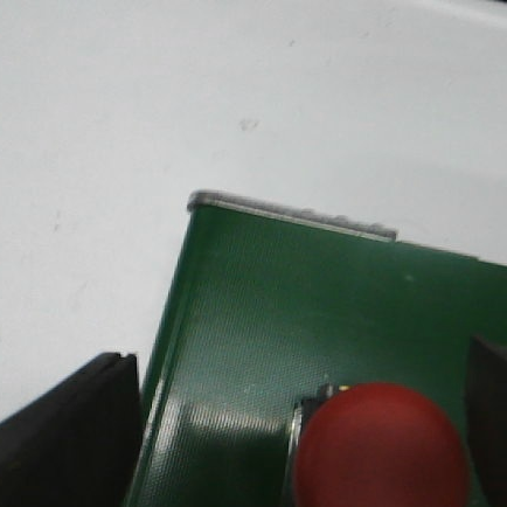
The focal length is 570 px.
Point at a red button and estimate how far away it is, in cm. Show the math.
Location: (380, 467)
Edge pixels: (294, 471), (467, 471)
Span in pixels = 467 - 294 = 173 px
True span: about 3.7 cm
Distance = focal length * true span / span in pixels = 570 * 3.7 / 173 = 12.2 cm
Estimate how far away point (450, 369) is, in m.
0.204
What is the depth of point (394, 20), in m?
0.332
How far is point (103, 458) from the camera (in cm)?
9.6
